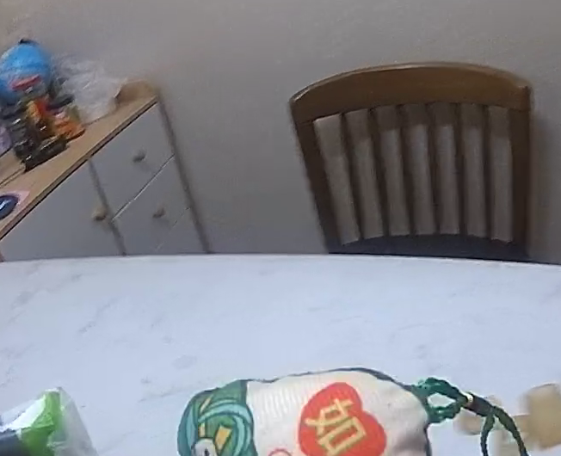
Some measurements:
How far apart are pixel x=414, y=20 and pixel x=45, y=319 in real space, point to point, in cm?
84.5 centimeters.

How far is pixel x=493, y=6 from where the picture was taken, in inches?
43.0 inches.

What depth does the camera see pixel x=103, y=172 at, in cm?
118.9 centimeters.

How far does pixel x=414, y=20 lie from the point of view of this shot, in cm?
115.3 centimeters.

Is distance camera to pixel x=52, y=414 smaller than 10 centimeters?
No.

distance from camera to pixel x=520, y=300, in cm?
55.2 centimeters.

